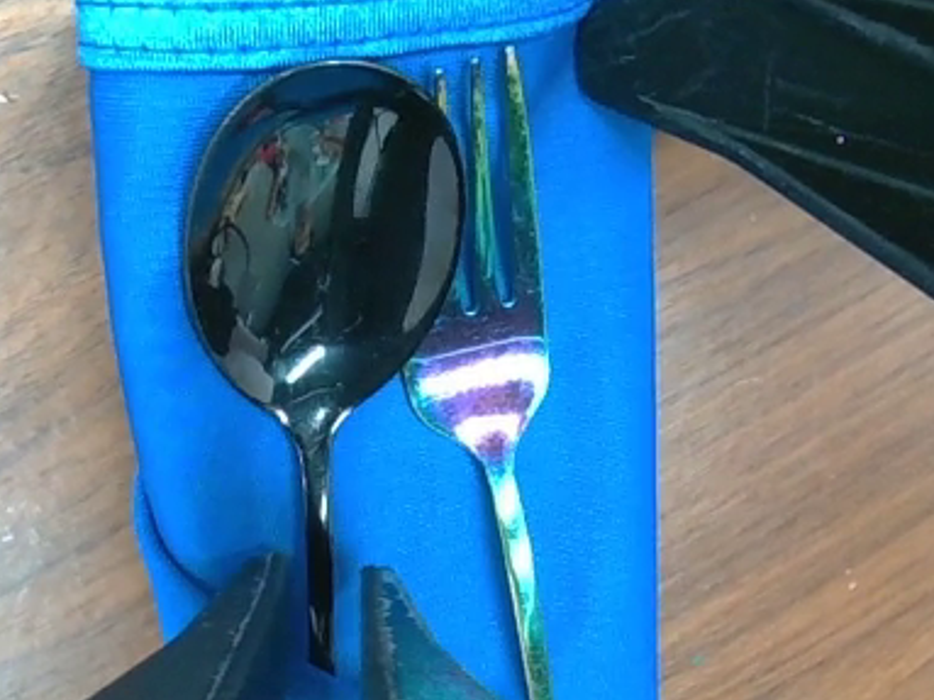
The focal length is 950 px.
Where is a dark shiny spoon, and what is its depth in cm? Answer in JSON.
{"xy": [327, 198], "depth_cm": 12.5}
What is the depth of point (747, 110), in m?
0.121
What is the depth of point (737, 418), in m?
0.176
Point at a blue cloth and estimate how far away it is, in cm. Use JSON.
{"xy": [171, 50], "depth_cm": 11.4}
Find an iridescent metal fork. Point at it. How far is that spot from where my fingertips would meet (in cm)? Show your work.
Where the fingertips would meet: pixel (321, 582), depth ≈ 14.8 cm
Iridescent metal fork: pixel (474, 374), depth ≈ 14.8 cm
Forward = object depth − fingertip depth = 14.8 − 14.8 = 0.0 cm
Right of the fingertips ≈ 2.4 cm
Down from the fingertips ≈ -3.2 cm
Total distance = √(forward² + right² + down²) = √(0.0² + 2.4² + (-3.2)²) = 4.0 cm
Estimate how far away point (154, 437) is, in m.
0.137
